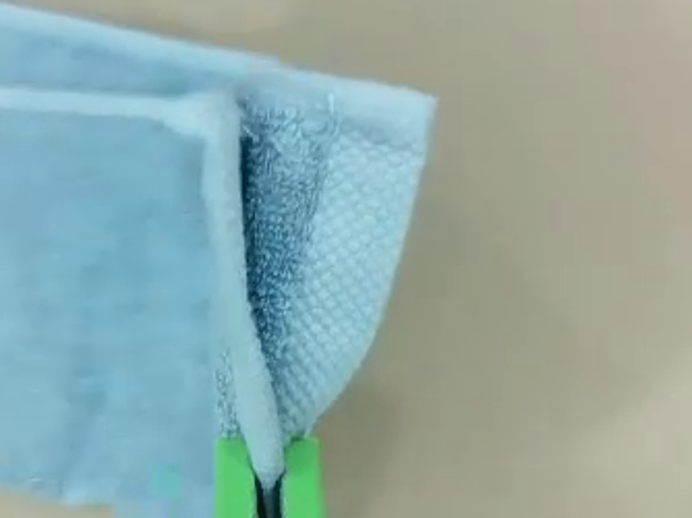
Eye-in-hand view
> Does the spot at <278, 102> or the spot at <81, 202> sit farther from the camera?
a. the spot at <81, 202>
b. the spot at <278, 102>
a
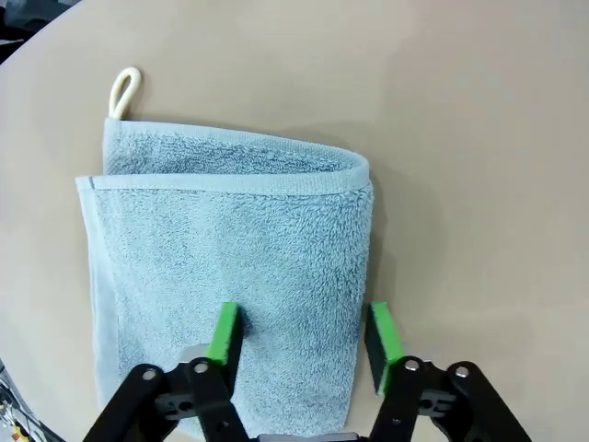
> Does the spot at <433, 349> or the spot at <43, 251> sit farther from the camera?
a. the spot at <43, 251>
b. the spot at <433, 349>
a
